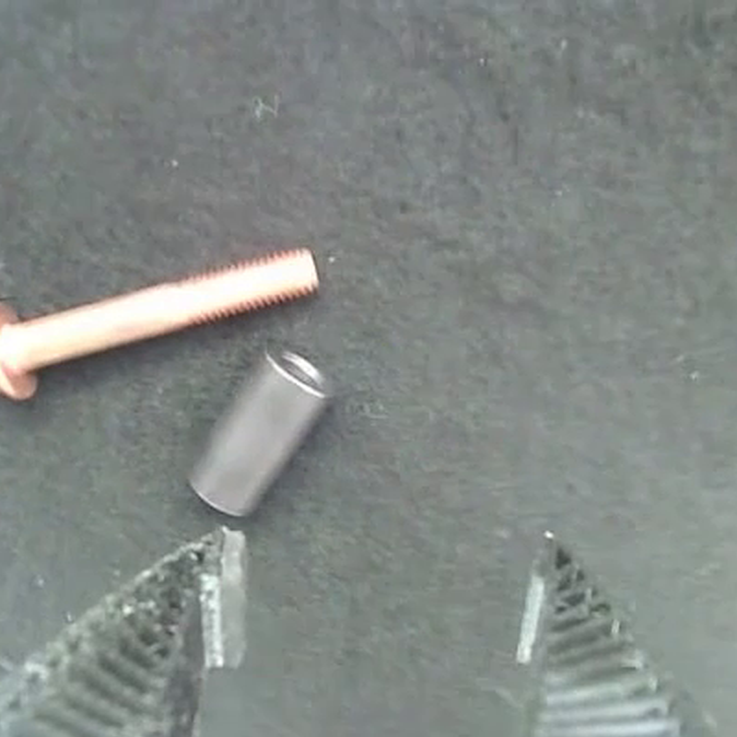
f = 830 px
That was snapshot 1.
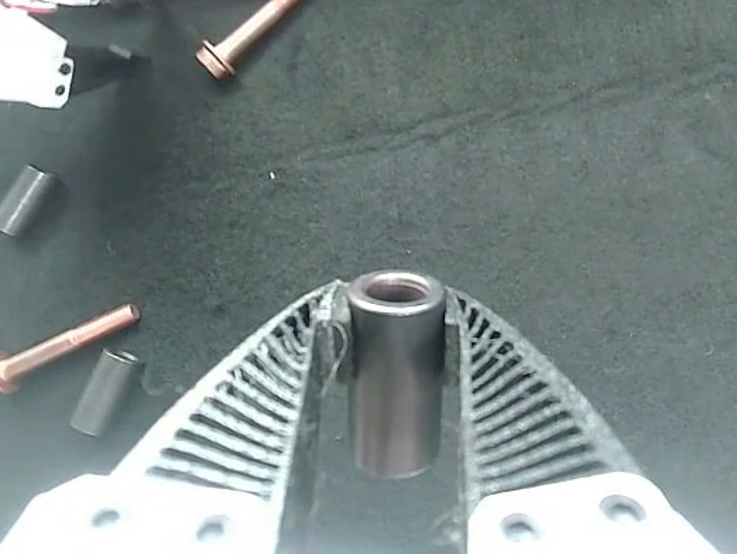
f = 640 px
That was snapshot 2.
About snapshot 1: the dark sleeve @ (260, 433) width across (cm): 1.6
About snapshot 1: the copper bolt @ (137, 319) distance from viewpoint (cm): 16.7
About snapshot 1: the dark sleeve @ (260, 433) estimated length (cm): 3.7
